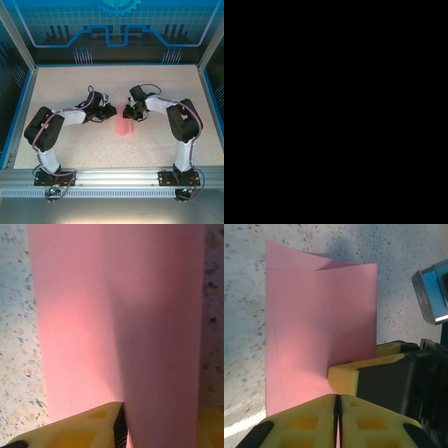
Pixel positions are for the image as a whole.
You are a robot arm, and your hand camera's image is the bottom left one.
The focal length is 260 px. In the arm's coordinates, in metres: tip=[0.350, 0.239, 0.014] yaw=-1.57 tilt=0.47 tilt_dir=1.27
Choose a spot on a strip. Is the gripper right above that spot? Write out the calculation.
Strip: pixel (126, 290)
Where the gripper would land: (149, 414)
Offset right in the picture ≈ -0.007 m
Offset up in the picture ≈ 0.046 m
Picture right, in the arm's axes = (cos(yaw), sin(yaw)) = (cos(-1.57), sin(-1.57)) = (0.001, -1.000)
Picture up, in the arm's axes = (-sin(yaw), cos(yaw)) = (1.000, 0.001)
Move = offset right * picture right + offset up * picture up = -0.007 * (0.001, -1.000) + 0.046 * (1.000, 0.001) = (0.046, 0.007) m
Goal = tip + move = (0.350, 0.239) + (0.046, 0.007) = (0.396, 0.246) m
Length of the move = sqrt(0.046^2 + 0.007^2) = 0.047 m
Lined up (within 0.02 m)? 0.047 >= 0.02, so no
